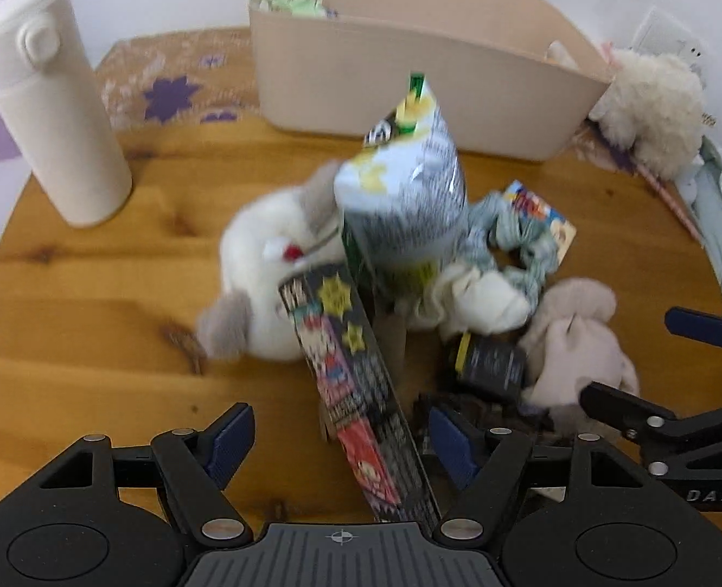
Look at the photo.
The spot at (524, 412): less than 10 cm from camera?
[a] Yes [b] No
[b]
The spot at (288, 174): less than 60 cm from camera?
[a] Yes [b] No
[a]
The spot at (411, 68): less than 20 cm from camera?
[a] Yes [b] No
[b]
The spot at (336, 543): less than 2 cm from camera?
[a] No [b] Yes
[a]
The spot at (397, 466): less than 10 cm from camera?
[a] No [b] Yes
[a]
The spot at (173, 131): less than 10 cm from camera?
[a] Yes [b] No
[b]
